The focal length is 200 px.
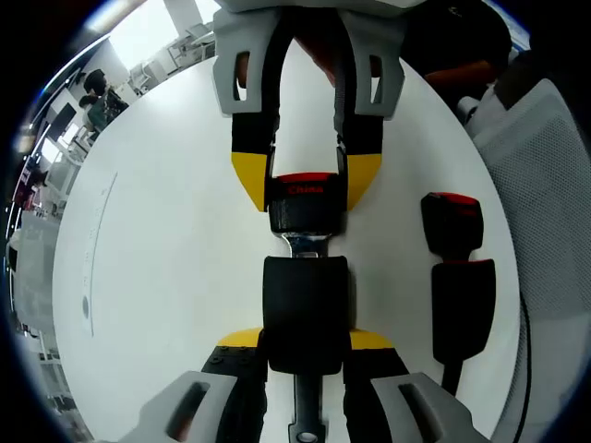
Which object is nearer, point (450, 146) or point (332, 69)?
point (332, 69)

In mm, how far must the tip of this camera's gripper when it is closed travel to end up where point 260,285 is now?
46

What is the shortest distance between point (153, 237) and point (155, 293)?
57mm

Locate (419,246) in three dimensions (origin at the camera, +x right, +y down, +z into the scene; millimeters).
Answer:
(88, 9, 132)

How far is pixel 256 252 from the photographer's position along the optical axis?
0.14m

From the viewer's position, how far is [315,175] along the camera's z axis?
0.13 meters

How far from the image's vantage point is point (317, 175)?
127 millimetres

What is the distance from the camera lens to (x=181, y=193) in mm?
169

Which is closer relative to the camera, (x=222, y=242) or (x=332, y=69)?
(x=332, y=69)

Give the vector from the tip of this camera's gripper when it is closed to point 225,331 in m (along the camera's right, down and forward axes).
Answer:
(-0.063, 0.015, 0.011)

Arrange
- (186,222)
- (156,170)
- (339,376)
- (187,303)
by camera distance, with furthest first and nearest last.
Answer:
(156,170) → (186,222) → (187,303) → (339,376)

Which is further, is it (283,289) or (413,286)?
(413,286)

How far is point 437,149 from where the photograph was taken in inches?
6.20

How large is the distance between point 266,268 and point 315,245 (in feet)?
0.13

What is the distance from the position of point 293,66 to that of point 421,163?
25.6cm

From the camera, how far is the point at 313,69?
22.2 cm

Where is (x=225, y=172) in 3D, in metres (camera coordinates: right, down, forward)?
(-0.075, -0.060, 0.169)

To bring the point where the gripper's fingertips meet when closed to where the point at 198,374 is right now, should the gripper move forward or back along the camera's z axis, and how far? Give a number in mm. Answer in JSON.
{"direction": "back", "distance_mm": 64}

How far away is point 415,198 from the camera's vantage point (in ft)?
0.47

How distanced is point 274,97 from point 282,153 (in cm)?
8.8

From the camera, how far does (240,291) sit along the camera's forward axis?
135mm

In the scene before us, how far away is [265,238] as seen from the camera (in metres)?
0.14

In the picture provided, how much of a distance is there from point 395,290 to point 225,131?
0.23 metres

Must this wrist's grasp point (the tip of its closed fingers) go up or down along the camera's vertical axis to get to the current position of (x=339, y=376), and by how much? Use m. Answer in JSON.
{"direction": "down", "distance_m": 0.041}

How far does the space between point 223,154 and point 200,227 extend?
0.08 meters

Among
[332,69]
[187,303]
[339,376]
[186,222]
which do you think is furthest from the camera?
[186,222]

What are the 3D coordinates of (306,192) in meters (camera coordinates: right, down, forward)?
(0.001, -0.028, 0.126)
